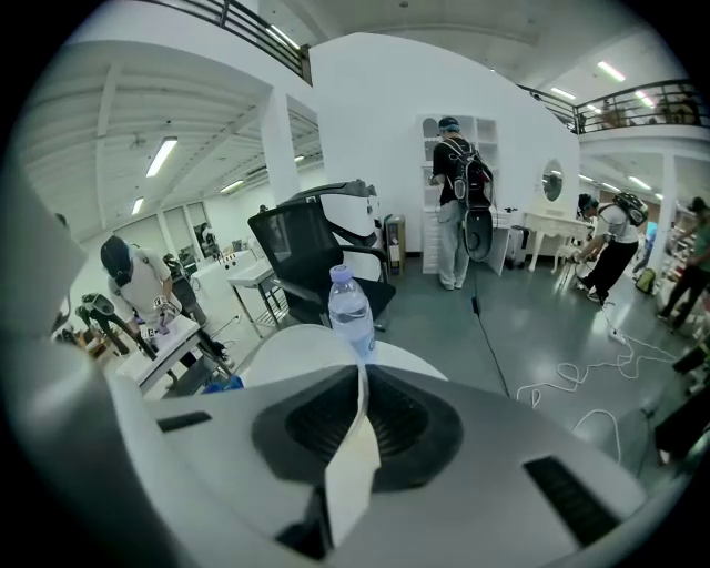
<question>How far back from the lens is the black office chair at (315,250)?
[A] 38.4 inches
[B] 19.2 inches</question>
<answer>A</answer>
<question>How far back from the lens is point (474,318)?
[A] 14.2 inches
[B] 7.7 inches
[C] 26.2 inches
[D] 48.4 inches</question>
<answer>D</answer>
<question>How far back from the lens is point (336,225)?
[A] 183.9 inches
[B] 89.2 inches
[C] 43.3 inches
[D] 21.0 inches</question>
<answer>C</answer>
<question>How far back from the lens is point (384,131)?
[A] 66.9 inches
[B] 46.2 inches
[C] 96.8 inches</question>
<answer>A</answer>
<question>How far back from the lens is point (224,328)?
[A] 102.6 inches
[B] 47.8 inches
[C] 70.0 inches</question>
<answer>C</answer>
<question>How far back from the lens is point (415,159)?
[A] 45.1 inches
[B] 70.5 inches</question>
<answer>B</answer>
